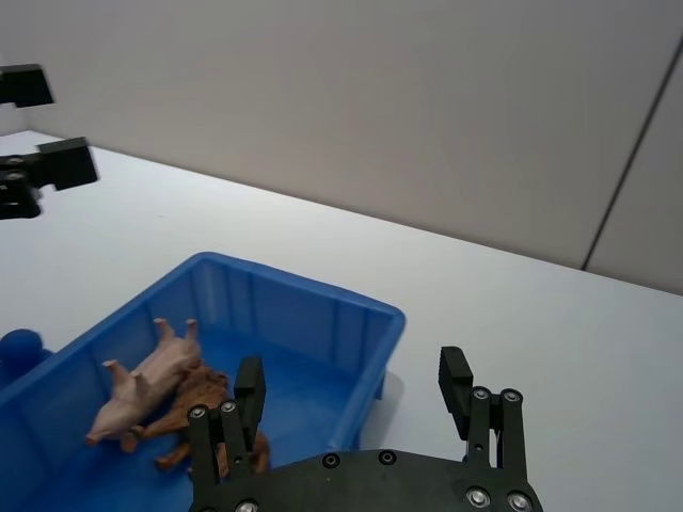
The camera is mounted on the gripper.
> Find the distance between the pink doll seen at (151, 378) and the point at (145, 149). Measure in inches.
Approx. 20.4 in.
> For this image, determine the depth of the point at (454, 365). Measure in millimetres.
Approx. 155 mm.
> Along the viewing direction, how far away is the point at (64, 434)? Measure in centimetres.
Approx. 25.2 cm.
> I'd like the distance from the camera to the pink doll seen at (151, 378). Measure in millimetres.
Approx. 273 mm.
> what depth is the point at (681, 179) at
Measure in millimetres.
Approx. 404 mm.
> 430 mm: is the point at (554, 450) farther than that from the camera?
No.
